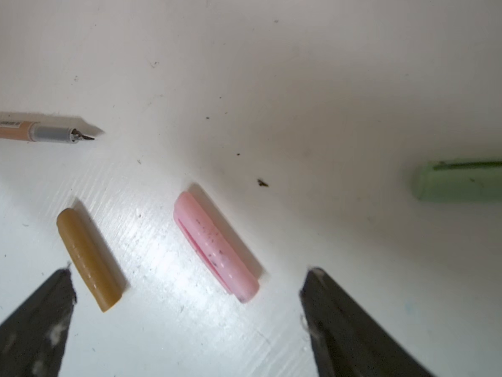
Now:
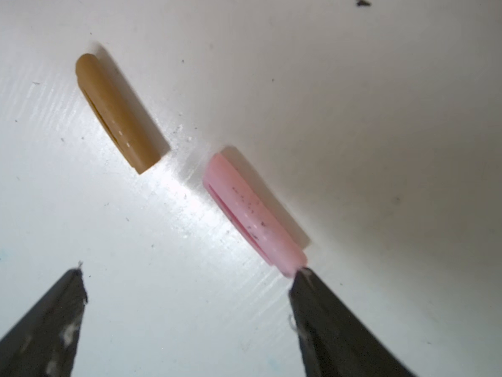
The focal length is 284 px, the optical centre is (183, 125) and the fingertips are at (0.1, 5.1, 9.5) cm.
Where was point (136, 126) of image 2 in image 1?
[102, 268]
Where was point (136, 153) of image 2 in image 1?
[101, 294]
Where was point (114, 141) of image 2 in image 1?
[85, 281]
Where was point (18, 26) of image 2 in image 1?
[14, 180]
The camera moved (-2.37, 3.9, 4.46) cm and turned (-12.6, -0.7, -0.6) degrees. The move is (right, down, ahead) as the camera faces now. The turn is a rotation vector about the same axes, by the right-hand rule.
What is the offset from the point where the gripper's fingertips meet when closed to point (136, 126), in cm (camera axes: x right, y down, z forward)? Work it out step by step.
In image 1: (102, 268)
Lens distortion: small, but non-square pixels can throw off triangulation
Depth ≈ 13.4 cm
Right of the camera = (x - centre x) * depth / focal length = (136 - 183) * 13.4 / 284 = -2.2 cm
Down from the camera = (y - centre y) * depth / focal length = (126 - 125) * 13.4 / 284 = 0.0 cm
From the fingertips = (right, down, depth) - fingertips = (-2.2, 0.0, 13.4) - (0.1, 5.1, 9.5) = (-2.3, -5.1, 3.9) cm
If I closed now, would that point be between the fingertips? no
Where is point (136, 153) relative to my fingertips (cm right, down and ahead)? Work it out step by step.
In image 1: (101, 294)
Lens distortion: small, but non-square pixels can throw off triangulation
Depth ≈ 13.2 cm
Right of the camera = (x - centre x) * depth / focal length = (136 - 183) * 13.2 / 284 = -2.2 cm
Down from the camera = (y - centre y) * depth / focal length = (153 - 125) * 13.2 / 284 = 1.3 cm
From the fingertips = (right, down, depth) - fingertips = (-2.2, 1.3, 13.2) - (0.1, 5.1, 9.5) = (-2.3, -3.8, 3.7) cm
If I closed now, would that point be between the fingertips? no
